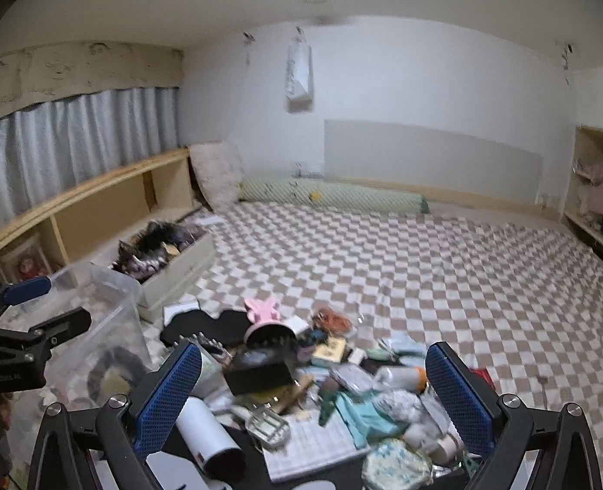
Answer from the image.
the surface at (357,205) z-depth (cm)	119
range offset the surface at (294,211) behind the surface at (402,417) (cm)	90
the surface at (267,101) or the surface at (477,459) in front	surface at (477,459)
the surface at (418,64) z-depth (cm)	95
depth of the surface at (242,224) (cm)	109
